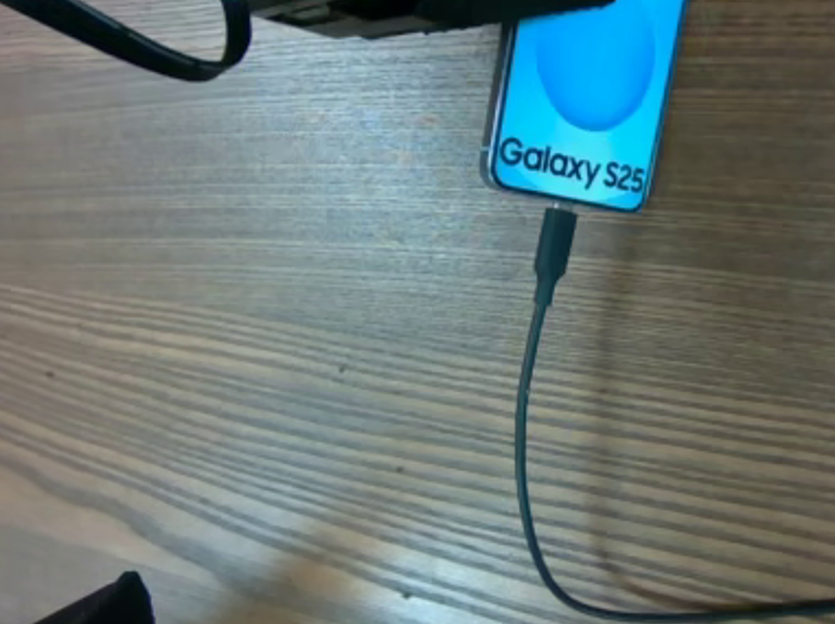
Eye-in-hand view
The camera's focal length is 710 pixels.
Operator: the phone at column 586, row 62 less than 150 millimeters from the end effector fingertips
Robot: no
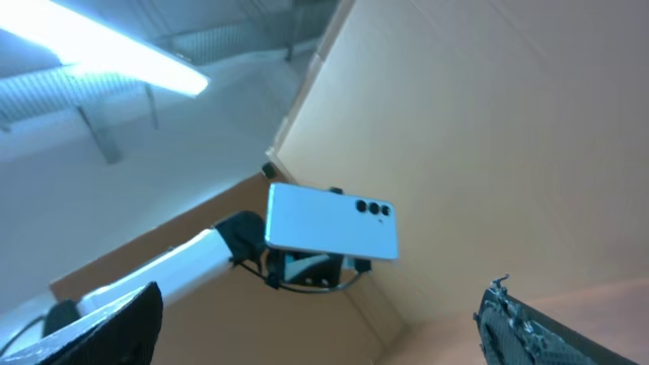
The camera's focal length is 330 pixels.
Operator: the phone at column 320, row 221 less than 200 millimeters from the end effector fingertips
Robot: no
